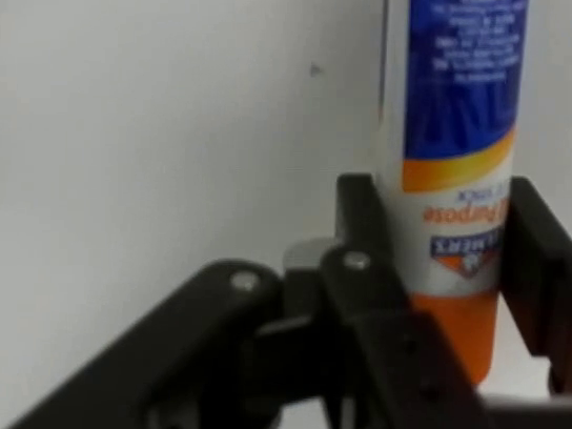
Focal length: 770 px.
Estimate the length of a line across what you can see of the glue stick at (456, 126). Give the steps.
Physical size ≈ 2.5 cm
Endpoints: (380, 123), (515, 129)
Size in the image = √((515 − 380)² + (129 − 123)²) = 135 px
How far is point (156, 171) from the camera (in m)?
0.207
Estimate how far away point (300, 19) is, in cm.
18.2
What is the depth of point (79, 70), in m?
0.199
